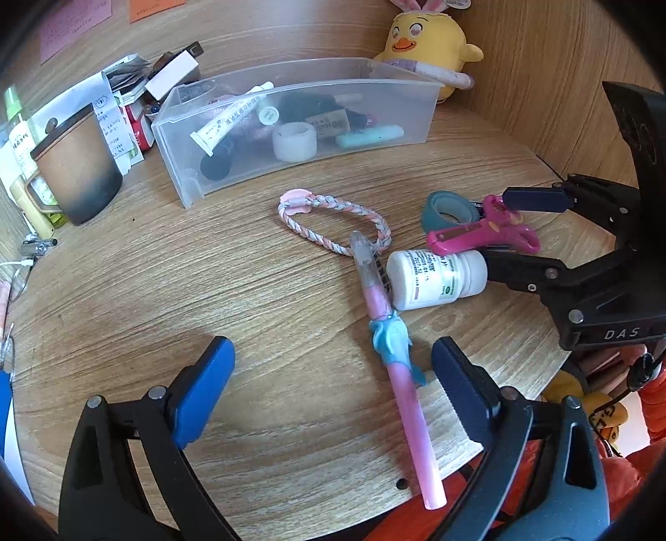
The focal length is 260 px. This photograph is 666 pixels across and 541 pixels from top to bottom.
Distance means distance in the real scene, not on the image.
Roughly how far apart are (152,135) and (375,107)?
302mm

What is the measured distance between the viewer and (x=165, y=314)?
0.410 feet

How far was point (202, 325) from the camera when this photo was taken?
123 millimetres

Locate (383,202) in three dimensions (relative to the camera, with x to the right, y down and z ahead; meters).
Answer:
(0.037, -0.049, 0.181)

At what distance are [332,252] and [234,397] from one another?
97mm

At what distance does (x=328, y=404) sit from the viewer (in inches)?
4.01

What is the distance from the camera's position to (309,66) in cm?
25.1

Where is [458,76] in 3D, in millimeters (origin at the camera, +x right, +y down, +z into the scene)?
(176, -272, 252)

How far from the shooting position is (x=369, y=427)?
0.312 feet

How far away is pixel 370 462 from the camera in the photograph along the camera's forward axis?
8.5 centimetres

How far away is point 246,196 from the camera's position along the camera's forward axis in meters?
0.185

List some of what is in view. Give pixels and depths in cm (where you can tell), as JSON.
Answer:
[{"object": "bracelet", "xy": [333, 227]}, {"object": "pink pen", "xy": [396, 357], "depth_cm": 10.4}, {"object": "bottle", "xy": [437, 279], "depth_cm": 10.8}]

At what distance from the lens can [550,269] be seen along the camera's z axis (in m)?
0.087

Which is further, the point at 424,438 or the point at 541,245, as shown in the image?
the point at 541,245

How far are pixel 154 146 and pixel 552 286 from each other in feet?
1.432

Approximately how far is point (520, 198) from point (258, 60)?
1.332ft

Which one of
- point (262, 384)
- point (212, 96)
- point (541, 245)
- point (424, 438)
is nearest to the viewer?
point (424, 438)

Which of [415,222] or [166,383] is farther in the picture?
[415,222]
